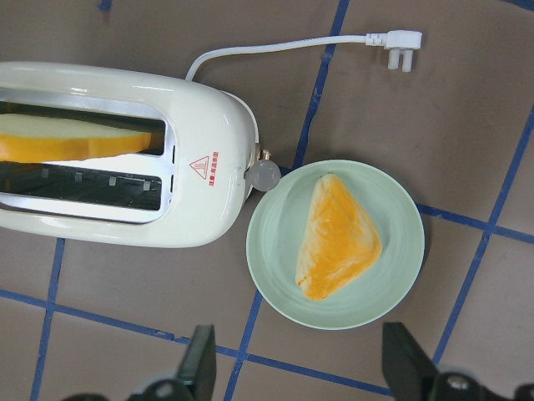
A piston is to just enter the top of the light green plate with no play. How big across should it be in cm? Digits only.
18.9
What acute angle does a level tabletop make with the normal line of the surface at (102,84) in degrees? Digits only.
83
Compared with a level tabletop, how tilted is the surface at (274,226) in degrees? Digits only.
15
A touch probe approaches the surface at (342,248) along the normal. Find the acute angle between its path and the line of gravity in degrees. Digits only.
6
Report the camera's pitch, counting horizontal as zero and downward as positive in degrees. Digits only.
79
